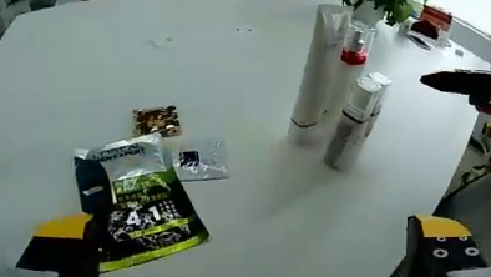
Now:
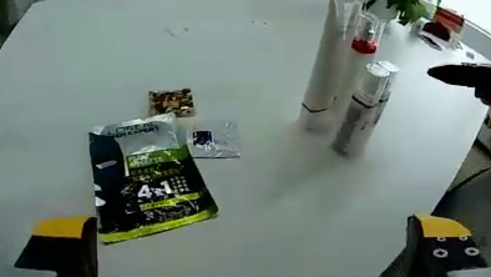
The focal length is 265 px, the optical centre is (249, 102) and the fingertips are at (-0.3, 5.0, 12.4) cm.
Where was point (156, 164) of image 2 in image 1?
[144, 189]
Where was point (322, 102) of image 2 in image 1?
[311, 116]
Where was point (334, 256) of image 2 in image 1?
[331, 272]
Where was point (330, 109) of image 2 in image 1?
[320, 122]
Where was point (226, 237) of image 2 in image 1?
[221, 260]
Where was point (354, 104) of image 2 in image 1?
[345, 119]
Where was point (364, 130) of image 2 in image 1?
[356, 144]
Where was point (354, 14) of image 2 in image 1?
[343, 25]
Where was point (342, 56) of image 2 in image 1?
[330, 67]
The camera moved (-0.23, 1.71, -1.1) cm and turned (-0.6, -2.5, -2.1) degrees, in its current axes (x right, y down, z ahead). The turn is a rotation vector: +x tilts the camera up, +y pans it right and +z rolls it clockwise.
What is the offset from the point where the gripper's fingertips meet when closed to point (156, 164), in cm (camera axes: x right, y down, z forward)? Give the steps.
In image 1: (144, 189)
Lens distortion: too large to triangulate
Depth ≈ 27.1 cm
Right of the camera ≈ -10.1 cm
Down from the camera ≈ 6.8 cm
From the fingertips = (right, down, depth) - fingertips = (-10.1, 6.8, 27.1) - (-0.3, 5.0, 12.4) = (-9.8, 1.8, 14.7) cm
Between the fingers? no
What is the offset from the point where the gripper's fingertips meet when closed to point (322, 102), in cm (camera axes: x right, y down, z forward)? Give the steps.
In image 1: (311, 116)
Lens distortion: small
Without the rotation = (311, 116) rotated by (0.6, 2.5, 2.1) degrees = (323, 116)
Parallax in y = 116 - 102 = 14 px
Pixels from centre = 116 - 102 = 14 px
Depth = (focal length * move down - pixels from centre * move ahead) / parallax = (265 * 1.71 - 14 * (-1.1)) / 14 = (453.15 - (-15.4)) / 14 = 468.55 / 14 = 33.5 cm
Right of the camera ≈ 9.4 cm
Down from the camera ≈ 0.1 cm
From the fingertips = (right, down, depth) - fingertips = (9.4, 0.1, 33.5) - (-0.3, 5.0, 12.4) = (9.7, -4.9, 21.1) cm
Between the fingers? no
